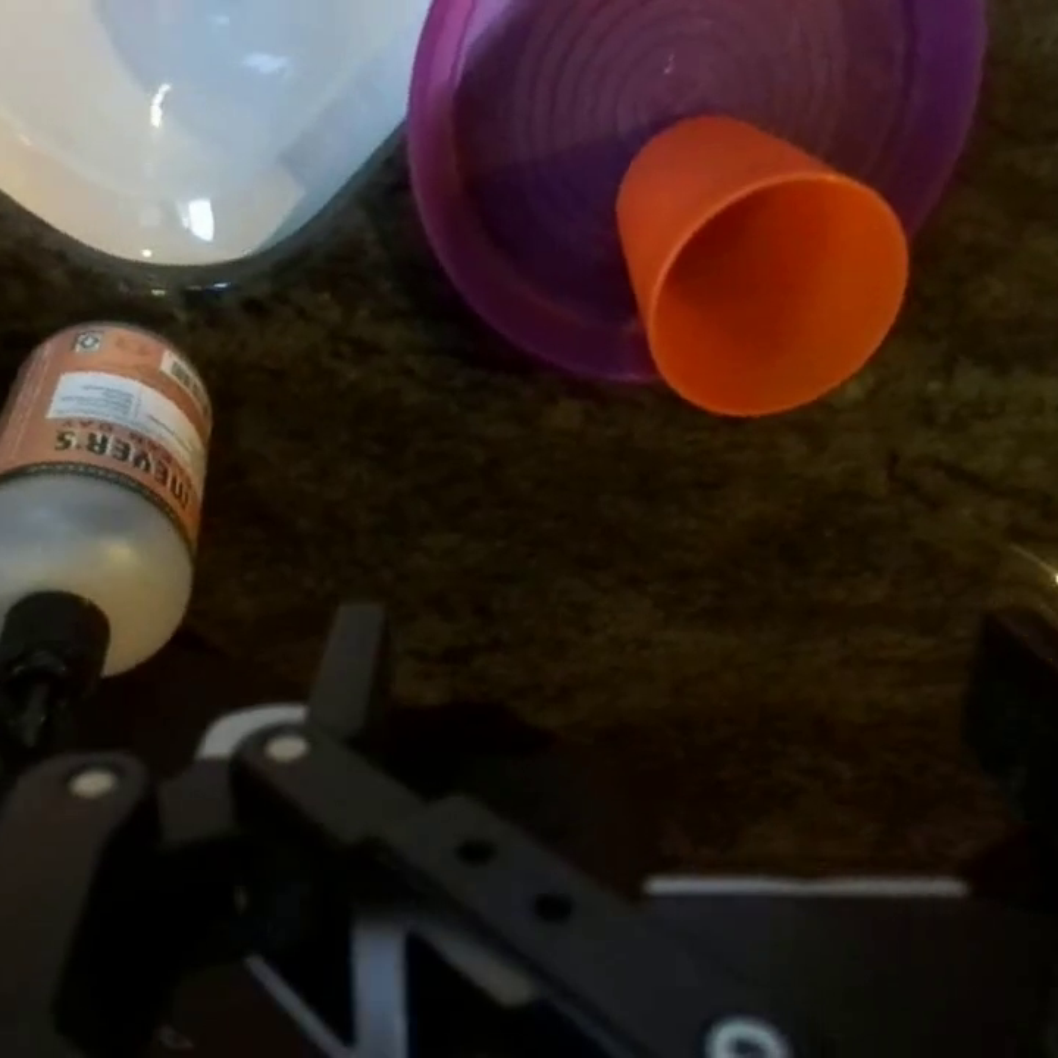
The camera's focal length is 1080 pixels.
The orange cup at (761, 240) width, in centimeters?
It's about 9.4 centimeters across.

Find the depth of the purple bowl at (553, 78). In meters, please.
It's 0.352 meters away.

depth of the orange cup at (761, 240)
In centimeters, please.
About 36.4 centimeters.

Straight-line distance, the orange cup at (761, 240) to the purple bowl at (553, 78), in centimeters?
My estimate is 8.8 centimeters.

